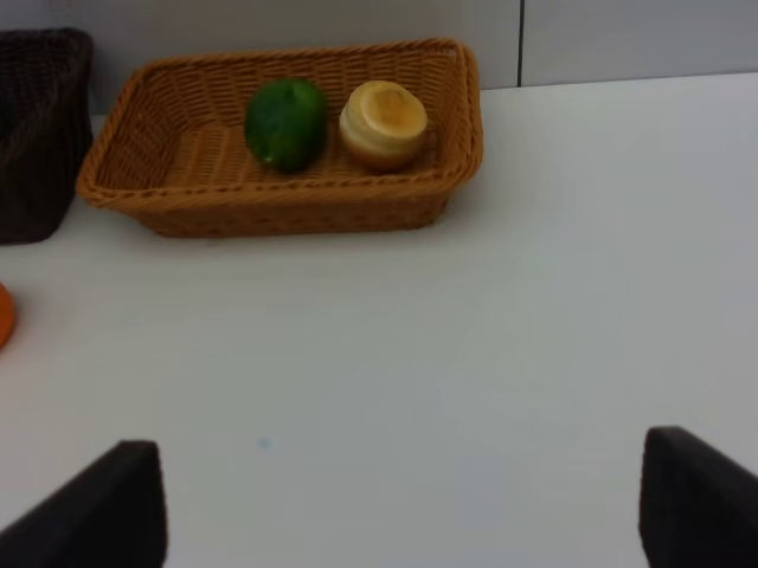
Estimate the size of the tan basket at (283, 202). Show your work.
Physical span ~ 29.2 cm
Edges: (86, 158), (482, 130)
Span in the image = sqrt((482 - 86)**2 + (158 - 130)**2) = 397 px
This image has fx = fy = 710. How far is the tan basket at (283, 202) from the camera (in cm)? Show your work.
Depth = focal length * physical span / span in the image = 710 * 29.2 / 397 = 52.2 cm
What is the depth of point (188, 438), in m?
0.443
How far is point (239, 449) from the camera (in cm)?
43.3
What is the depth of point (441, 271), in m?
0.517
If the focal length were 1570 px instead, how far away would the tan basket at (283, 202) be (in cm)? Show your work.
Depth = focal length * physical span / span in the image = 1570 * 29.2 / 397 = 115.5 cm
